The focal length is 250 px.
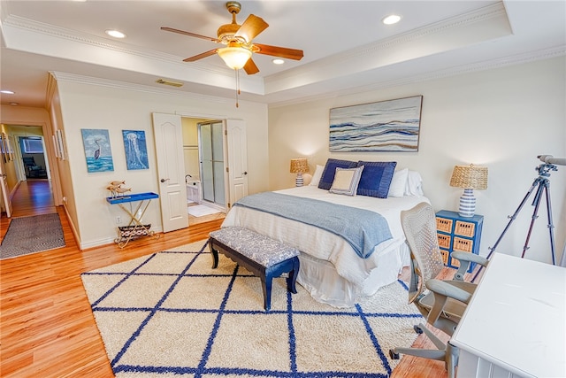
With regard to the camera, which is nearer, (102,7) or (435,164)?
(102,7)

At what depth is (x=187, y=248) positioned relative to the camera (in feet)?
11.7

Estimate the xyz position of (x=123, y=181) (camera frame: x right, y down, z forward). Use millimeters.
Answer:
(-2396, -106, 3752)

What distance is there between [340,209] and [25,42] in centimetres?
349

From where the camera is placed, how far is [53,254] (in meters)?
3.40

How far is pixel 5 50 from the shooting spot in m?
2.40

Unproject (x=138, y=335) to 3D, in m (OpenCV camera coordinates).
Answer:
(-1.10, 1.12, 1.91)

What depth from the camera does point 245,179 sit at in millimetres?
5328

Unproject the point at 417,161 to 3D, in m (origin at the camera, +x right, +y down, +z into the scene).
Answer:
(1.87, -0.38, 3.47)

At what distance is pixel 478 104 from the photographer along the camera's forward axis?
2928 millimetres

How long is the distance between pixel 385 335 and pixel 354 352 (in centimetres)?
32

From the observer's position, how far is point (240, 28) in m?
1.85

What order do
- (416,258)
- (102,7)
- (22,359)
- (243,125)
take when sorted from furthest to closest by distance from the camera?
(243,125), (102,7), (22,359), (416,258)

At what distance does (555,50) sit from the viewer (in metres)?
2.41

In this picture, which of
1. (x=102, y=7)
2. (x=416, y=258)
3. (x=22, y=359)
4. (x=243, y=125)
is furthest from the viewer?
(x=243, y=125)

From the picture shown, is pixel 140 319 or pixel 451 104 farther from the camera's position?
pixel 451 104

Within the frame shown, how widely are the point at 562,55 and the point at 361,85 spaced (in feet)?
6.73

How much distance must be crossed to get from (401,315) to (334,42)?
9.26ft

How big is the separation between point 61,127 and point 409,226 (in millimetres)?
4493

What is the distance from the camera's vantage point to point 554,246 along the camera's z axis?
2586 mm

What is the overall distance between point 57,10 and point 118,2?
24.6 inches

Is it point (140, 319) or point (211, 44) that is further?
point (211, 44)

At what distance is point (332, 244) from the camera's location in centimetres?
224
